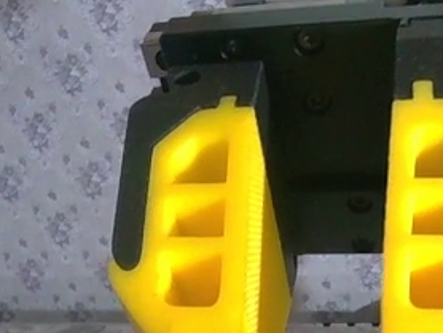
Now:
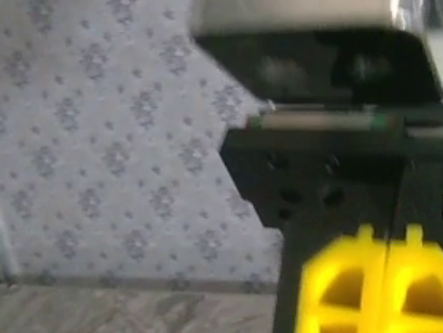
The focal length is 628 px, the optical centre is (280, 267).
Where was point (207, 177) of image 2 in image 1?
[107, 202]
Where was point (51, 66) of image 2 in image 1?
out of view
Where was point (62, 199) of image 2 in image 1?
out of view
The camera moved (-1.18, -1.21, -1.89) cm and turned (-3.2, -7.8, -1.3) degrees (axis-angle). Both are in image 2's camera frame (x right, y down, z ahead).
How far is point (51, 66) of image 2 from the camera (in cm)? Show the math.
Same point in image 1: out of view, so can't triangulate
Depth ≈ 82.0 cm
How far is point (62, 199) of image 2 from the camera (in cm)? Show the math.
Same point in image 1: out of view, so can't triangulate
Depth ≈ 91.3 cm
